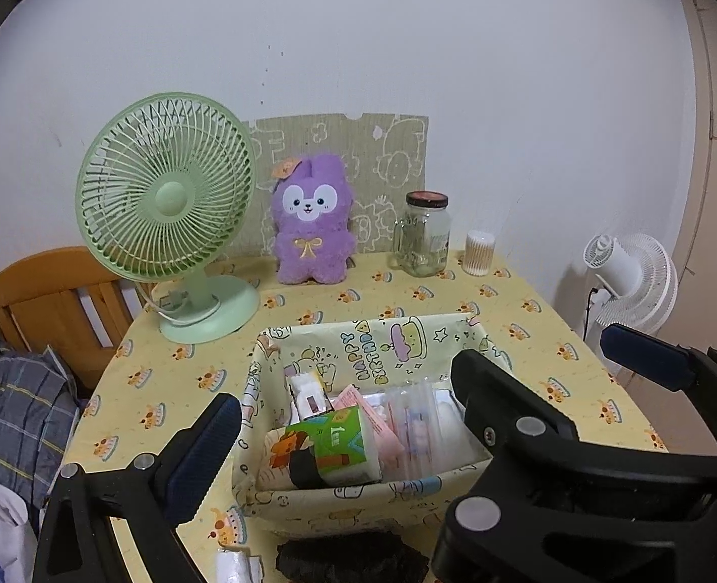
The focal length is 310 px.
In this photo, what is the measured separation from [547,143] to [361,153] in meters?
0.43

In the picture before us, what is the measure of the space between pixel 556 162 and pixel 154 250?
78.4 centimetres

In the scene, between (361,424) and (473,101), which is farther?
(473,101)

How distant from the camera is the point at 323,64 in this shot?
1.444ft

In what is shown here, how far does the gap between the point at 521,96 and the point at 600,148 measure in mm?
291

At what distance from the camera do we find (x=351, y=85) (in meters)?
0.47

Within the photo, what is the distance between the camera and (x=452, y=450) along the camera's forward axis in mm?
211

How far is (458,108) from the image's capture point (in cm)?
50.5

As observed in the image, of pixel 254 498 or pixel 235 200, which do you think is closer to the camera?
pixel 254 498

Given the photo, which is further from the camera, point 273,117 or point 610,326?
point 273,117

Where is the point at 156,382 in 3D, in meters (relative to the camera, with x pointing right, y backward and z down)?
(-0.260, -0.324, 0.112)

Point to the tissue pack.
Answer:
(344, 442)

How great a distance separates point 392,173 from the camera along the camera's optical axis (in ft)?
1.84

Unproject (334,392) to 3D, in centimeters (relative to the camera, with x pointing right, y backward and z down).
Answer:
(-2.4, -29.3, 9.8)

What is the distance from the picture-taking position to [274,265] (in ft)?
1.91

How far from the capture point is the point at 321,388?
224 mm

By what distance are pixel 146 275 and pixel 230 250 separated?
0.30m

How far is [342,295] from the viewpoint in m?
0.50
